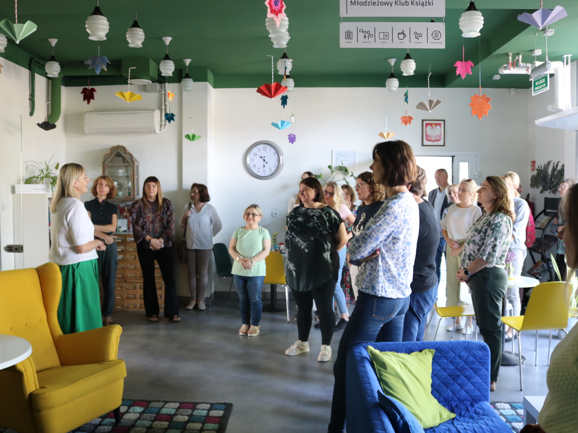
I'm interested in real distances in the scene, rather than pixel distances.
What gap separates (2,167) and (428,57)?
537cm

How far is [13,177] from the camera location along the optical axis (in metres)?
5.26

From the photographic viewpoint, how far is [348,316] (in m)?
5.35

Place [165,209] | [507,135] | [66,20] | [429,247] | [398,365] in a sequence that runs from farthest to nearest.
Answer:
[507,135] > [165,209] > [66,20] > [429,247] > [398,365]

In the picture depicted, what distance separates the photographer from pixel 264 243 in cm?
485

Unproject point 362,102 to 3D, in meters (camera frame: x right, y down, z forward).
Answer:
(1.11, -1.72, 6.83)

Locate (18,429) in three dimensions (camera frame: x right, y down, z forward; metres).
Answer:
(-1.47, 1.16, 2.41)

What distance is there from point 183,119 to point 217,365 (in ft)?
12.7

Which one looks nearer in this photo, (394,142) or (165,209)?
(394,142)

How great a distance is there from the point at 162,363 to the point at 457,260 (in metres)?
3.03

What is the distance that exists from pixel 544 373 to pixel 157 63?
574 cm

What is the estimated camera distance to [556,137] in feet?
20.1

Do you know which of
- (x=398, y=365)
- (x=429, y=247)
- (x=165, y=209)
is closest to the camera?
(x=398, y=365)

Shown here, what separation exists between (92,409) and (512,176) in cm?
418

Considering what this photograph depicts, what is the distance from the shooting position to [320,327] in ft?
14.0

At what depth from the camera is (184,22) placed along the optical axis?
183 inches

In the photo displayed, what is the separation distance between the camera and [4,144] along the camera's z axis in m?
5.14

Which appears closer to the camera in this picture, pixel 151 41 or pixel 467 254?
pixel 467 254

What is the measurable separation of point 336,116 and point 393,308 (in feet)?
16.1

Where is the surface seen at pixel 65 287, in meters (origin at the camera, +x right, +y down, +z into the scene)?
(-1.68, 0.53, 3.34)

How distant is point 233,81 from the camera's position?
680cm

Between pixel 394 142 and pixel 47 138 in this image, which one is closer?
pixel 394 142

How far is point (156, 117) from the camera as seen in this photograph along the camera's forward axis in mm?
6420
